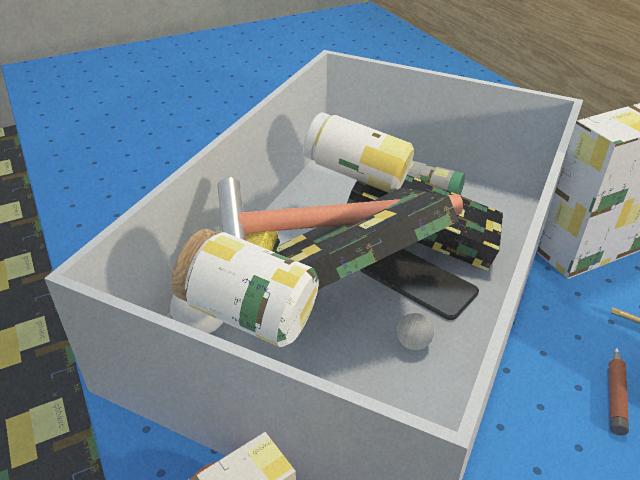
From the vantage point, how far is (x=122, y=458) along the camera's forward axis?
0.61m

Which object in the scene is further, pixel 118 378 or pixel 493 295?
pixel 493 295

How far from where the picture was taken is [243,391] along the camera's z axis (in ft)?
1.71

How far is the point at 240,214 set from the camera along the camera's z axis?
27.18 inches

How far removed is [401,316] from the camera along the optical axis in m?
0.76

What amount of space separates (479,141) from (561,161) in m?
0.23

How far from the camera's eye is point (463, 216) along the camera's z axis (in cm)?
82.3

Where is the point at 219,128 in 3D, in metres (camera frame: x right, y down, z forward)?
(-0.186, -0.207, 1.125)

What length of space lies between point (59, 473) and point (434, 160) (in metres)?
1.12

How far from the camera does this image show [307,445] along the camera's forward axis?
0.53 meters

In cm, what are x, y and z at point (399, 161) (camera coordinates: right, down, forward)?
(10.1, -10.0, 77.1)

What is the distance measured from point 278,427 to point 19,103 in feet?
3.20

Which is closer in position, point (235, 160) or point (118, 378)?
point (118, 378)

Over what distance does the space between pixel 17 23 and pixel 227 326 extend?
229.9 centimetres

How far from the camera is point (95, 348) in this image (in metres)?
0.60

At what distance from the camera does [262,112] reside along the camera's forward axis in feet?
2.73

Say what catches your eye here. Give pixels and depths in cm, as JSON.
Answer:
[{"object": "jar", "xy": [245, 286], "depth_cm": 53.6}, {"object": "phone", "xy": [423, 283], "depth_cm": 78.9}]

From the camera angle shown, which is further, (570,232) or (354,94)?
(354,94)
